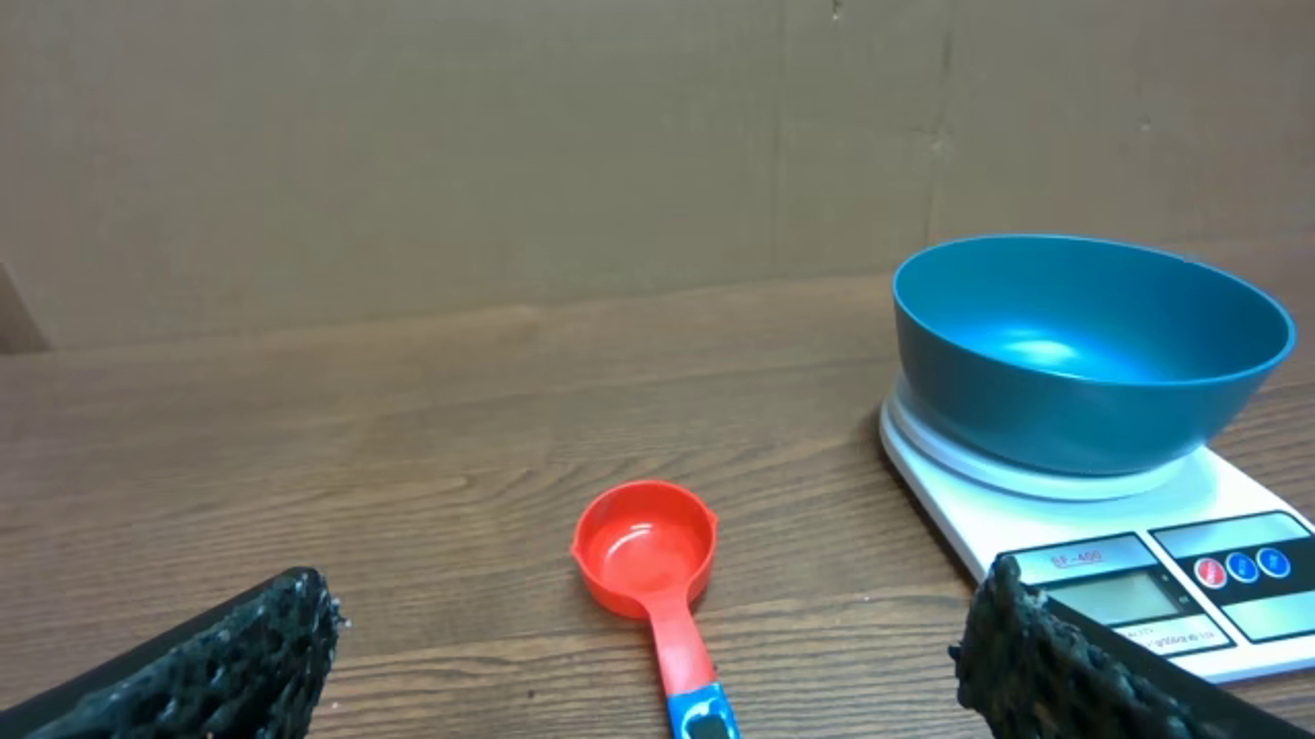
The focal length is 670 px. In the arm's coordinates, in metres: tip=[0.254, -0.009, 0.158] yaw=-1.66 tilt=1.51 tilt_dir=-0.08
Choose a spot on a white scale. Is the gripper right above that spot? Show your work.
White scale: pixel (1213, 575)
Where the gripper would land: below the image
Error right in the image ≈ 0.225 m
Error up in the image ≈ 0.134 m
Image right, in the arm's axes = (cos(yaw), sin(yaw)) = (cos(-1.66), sin(-1.66)) = (-0.089, -0.996)
Image up, in the arm's axes = (-sin(yaw), cos(yaw)) = (0.996, -0.089)
Move = error right × image right + error up × image up = 0.225 × (-0.089, -0.996) + 0.134 × (0.996, -0.089) = (0.113, -0.236) m
New position = tip + move = (0.254, -0.009) + (0.113, -0.236) = (0.367, -0.245) m
Length of the move = √(0.113² + (-0.236)²) = 0.262 m
Lined up (within 0.02 m)? 0.262 ≥ 0.02, so no
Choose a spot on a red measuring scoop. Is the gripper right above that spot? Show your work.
Red measuring scoop: pixel (648, 559)
Where the gripper would land: below the image
Error right in the image ≈ -0.014 m
Error up in the image ≈ 0.162 m
Image right, in the arm's axes = (cos(yaw), sin(yaw)) = (cos(-1.66), sin(-1.66)) = (-0.089, -0.996)
Image up, in the arm's axes = (-sin(yaw), cos(yaw)) = (0.996, -0.089)
Move = error right × image right + error up × image up = -0.014 × (-0.089, -0.996) + 0.162 × (0.996, -0.089) = (0.163, 0.000) m
New position = tip + move = (0.254, -0.009) + (0.163, 0.000) = (0.417, -0.009) m
Length of the move = √(0.163² + 0.000²) = 0.163 m
Lined up (within 0.02 m)? 0.163 ≥ 0.02, so no
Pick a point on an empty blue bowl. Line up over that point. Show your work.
Empty blue bowl: pixel (1087, 343)
Where the gripper would land: below the image
Error right in the image ≈ 0.242 m
Error up in the image ≈ 0.278 m
Image right, in the arm's axes = (cos(yaw), sin(yaw)) = (cos(-1.66), sin(-1.66)) = (-0.089, -0.996)
Image up, in the arm's axes = (-sin(yaw), cos(yaw)) = (0.996, -0.089)
Move = error right × image right + error up × image up = 0.242 × (-0.089, -0.996) + 0.278 × (0.996, -0.089) = (0.255, -0.266) m
New position = tip + move = (0.254, -0.009) + (0.255, -0.266) = (0.509, -0.275) m
Length of the move = √(0.255² + (-0.266)²) = 0.368 m
Lined up before the move (within 0.02 m)? 0.368 ≥ 0.02, so no
